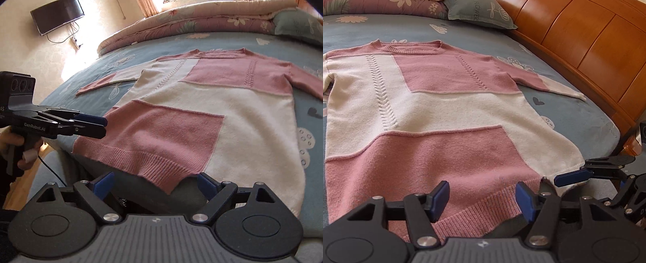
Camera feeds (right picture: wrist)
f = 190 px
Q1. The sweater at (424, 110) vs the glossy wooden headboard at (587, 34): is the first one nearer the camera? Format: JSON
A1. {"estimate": true}

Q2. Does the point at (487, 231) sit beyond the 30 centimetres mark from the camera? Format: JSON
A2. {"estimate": false}

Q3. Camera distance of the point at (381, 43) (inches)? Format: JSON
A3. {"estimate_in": 17.2}

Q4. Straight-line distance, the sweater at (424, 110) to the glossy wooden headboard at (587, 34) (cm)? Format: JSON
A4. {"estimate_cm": 88.7}

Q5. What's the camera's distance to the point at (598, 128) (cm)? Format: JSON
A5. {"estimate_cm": 55.9}

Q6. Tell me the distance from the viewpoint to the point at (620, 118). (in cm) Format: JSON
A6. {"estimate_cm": 68.4}

